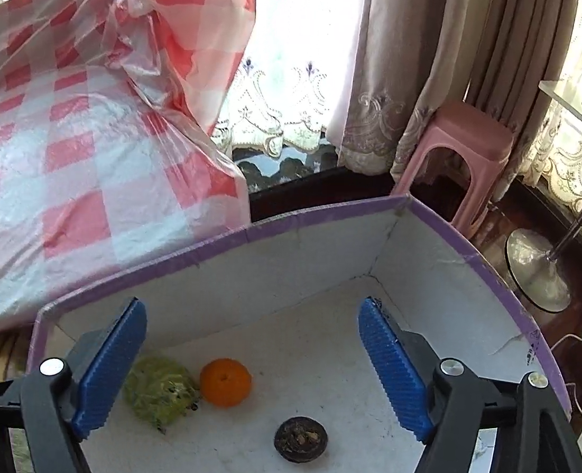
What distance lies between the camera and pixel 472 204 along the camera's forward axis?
93.8 centimetres

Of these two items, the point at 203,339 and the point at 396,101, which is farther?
the point at 396,101

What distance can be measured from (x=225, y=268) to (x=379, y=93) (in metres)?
0.90

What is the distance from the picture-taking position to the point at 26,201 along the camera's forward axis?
21.7 centimetres

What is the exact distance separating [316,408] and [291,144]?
1.06 metres

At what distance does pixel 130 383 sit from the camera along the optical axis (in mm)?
216

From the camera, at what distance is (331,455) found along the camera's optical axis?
8.85 inches

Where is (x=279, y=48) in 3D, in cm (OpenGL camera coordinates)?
(-2.3, 57.8, -88.9)

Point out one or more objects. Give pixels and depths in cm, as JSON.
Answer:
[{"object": "pink stool", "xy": [475, 131], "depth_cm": 86.2}, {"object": "bumpy green fruit", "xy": [158, 387], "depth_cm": 21.2}, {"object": "dark round fruit", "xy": [300, 439], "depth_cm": 21.5}]

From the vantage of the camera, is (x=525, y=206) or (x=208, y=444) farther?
(x=525, y=206)

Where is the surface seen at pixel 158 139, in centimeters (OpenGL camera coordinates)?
(-12.7, 9.4, -28.5)

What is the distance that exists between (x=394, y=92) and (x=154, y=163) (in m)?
0.87

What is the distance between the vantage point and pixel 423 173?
1.15 meters

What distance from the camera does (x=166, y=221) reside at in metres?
0.22

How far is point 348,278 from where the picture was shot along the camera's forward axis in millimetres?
333

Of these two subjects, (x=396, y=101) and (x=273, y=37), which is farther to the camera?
(x=396, y=101)

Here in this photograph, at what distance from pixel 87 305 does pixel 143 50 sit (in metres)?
0.31

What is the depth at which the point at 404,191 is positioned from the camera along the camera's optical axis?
1.13 metres
